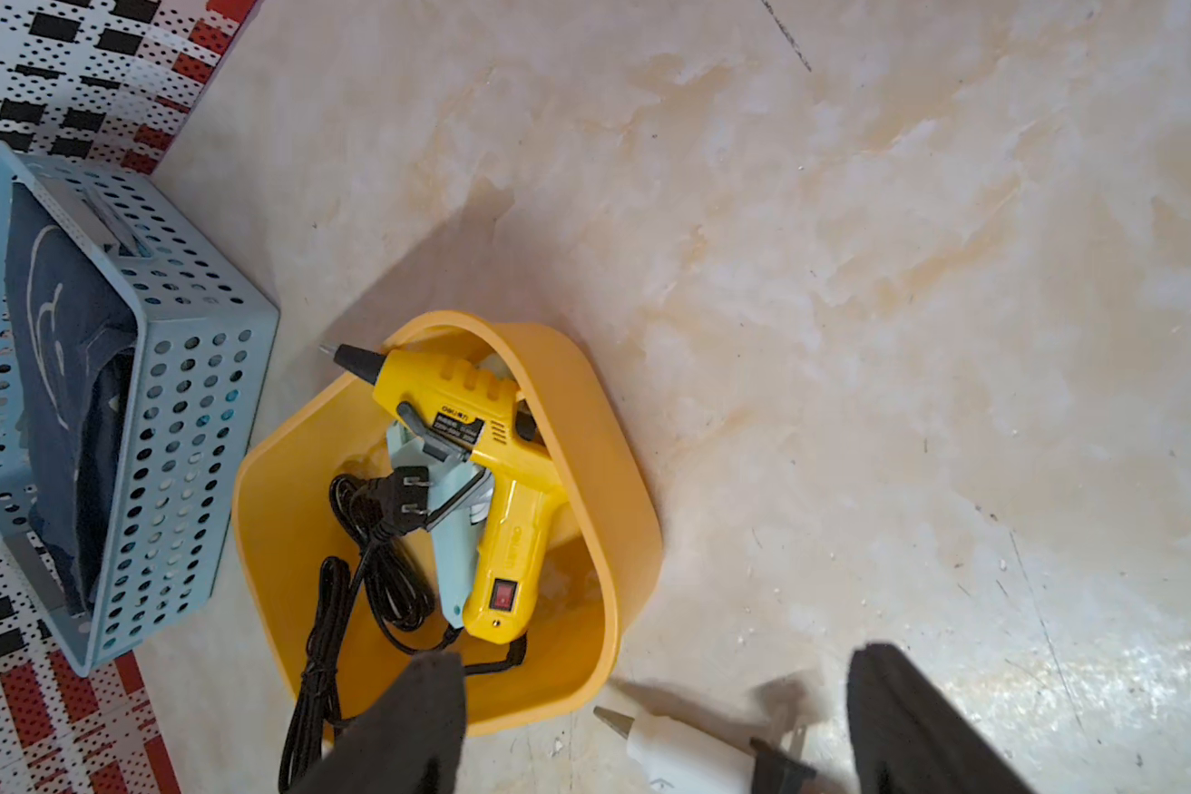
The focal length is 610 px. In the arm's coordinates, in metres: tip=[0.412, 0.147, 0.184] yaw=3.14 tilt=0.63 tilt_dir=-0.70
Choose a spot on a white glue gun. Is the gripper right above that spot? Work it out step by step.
White glue gun: at (693, 765)
Spot straight below the gripper: (860, 456)
Offset right in the image ≈ -0.068 m
Offset up in the image ≈ -0.140 m
Image right, in the arm's axes = (cos(yaw), sin(yaw)) = (cos(3.14), sin(3.14)) = (-1.000, 0.002)
Image up, in the arm's axes = (-sin(yaw), cos(yaw)) = (-0.002, -1.000)
Move = offset right * image right + offset up * image up = -0.068 * (-1.000, 0.002) + (-0.140) * (-0.002, -1.000) = (0.068, 0.140) m
New position = tip + move = (0.412, 0.147) + (0.068, 0.140) = (0.480, 0.287) m
Length of the move = sqrt(0.068^2 + 0.140^2) = 0.156 m
Lined up (within 0.02 m)? 0.156 >= 0.02, so no
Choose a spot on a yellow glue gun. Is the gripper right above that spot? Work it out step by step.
Yellow glue gun: at (439, 395)
Spot straight below the gripper: (860, 456)
Offset right in the image ≈ -0.163 m
Offset up in the image ≈ 0.020 m
Image right, in the arm's axes = (cos(yaw), sin(yaw)) = (cos(3.14), sin(3.14)) = (-1.000, 0.002)
Image up, in the arm's axes = (-sin(yaw), cos(yaw)) = (-0.002, -1.000)
Move = offset right * image right + offset up * image up = -0.163 * (-1.000, 0.002) + 0.020 * (-0.002, -1.000) = (0.163, -0.020) m
New position = tip + move = (0.412, 0.147) + (0.163, -0.020) = (0.575, 0.127) m
Length of the move = sqrt(0.163^2 + (-0.020)^2) = 0.164 m
Lined up (within 0.02 m)? 0.164 >= 0.02, so no
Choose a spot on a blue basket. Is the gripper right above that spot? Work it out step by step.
Blue basket: at (203, 316)
Spot straight below the gripper: (860, 456)
Offset right in the image ≈ -0.371 m
Offset up in the image ≈ 0.048 m
Image right, in the arm's axes = (cos(yaw), sin(yaw)) = (cos(3.14), sin(3.14)) = (-1.000, 0.002)
Image up, in the arm's axes = (-sin(yaw), cos(yaw)) = (-0.002, -1.000)
Move = offset right * image right + offset up * image up = -0.371 * (-1.000, 0.002) + 0.048 * (-0.002, -1.000) = (0.371, -0.049) m
New position = tip + move = (0.412, 0.147) + (0.371, -0.049) = (0.783, 0.098) m
Length of the move = sqrt(0.371^2 + (-0.049)^2) = 0.374 m
Lined up (within 0.02 m)? 0.374 >= 0.02, so no
